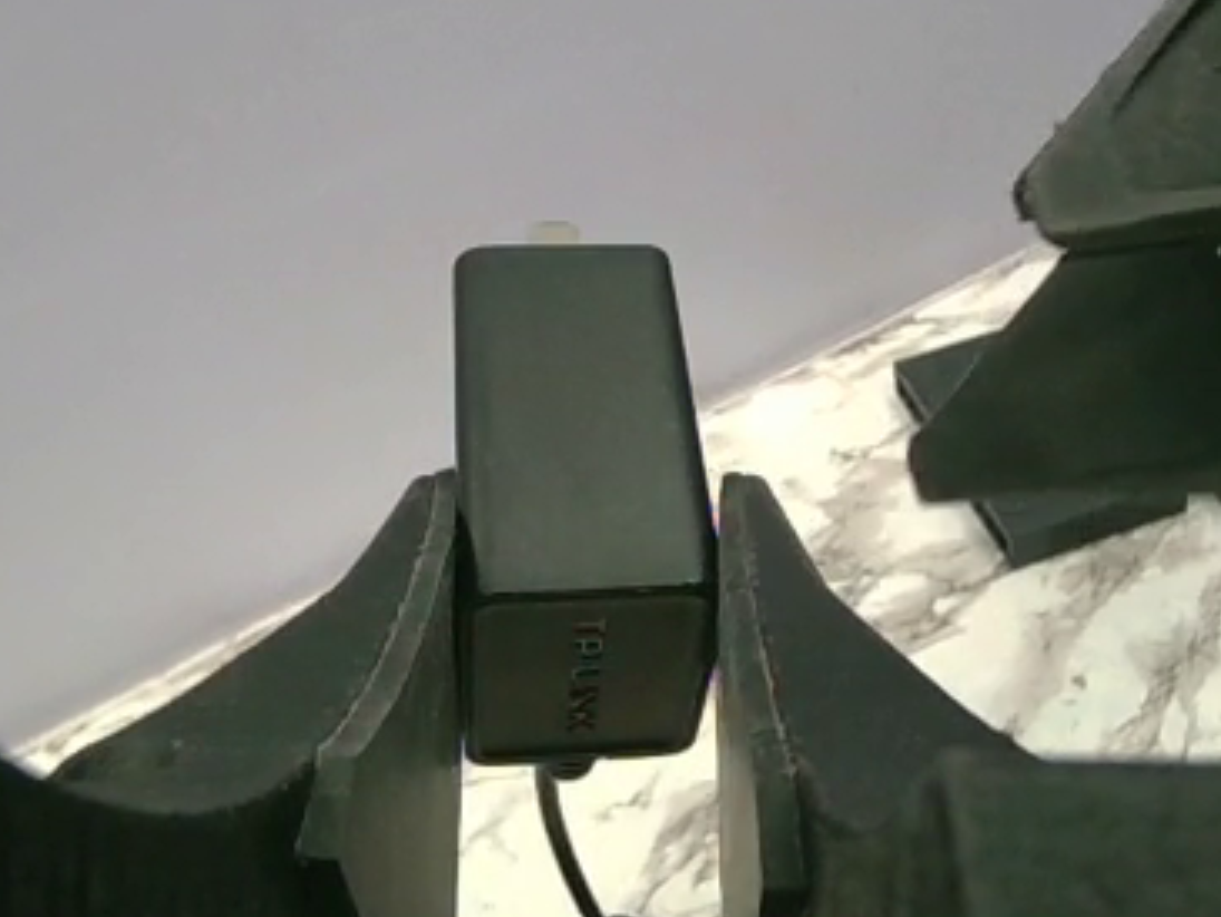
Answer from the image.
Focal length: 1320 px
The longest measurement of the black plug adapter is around 0.06 m.
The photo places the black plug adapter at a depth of 0.13 m.
